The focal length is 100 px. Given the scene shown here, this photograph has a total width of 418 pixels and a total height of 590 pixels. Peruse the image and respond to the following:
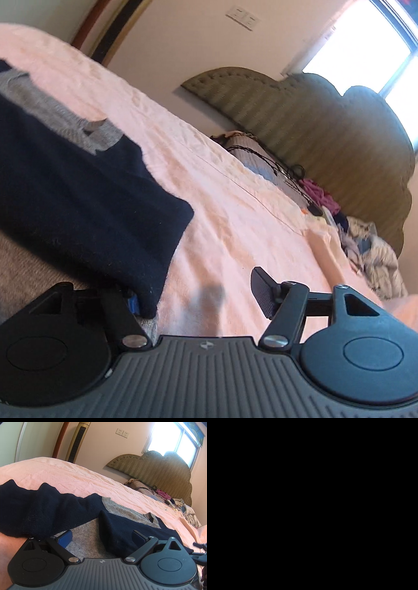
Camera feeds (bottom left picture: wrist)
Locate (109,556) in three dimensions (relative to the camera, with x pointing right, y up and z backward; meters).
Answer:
(0.011, -0.073, -0.131)

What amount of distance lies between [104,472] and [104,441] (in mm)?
444

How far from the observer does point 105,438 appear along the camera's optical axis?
1.004 m

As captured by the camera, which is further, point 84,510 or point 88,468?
point 88,468

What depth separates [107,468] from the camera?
1231 mm

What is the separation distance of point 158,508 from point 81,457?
1118 mm

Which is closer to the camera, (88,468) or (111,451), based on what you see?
(111,451)

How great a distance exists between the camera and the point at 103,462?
3.897 feet

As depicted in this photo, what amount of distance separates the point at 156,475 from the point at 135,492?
0.997 metres

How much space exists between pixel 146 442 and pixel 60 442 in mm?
1197

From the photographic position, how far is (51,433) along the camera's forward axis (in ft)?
2.473

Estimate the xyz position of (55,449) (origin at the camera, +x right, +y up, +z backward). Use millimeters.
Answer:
(-660, 815, -1040)

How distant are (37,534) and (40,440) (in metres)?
1.073

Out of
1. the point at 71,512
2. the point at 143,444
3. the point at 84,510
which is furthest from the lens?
the point at 143,444

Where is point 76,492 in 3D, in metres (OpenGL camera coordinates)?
(-0.071, 0.044, -0.257)

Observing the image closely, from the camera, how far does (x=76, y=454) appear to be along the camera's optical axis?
3.153ft

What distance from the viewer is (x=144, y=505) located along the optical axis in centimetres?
41.1

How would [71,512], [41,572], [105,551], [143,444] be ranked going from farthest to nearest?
[143,444] > [71,512] > [105,551] > [41,572]

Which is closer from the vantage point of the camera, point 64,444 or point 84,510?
point 84,510

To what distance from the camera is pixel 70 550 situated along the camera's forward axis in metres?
0.115

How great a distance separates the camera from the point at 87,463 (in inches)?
46.54

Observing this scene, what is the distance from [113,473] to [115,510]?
1133 mm

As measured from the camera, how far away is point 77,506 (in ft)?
0.638
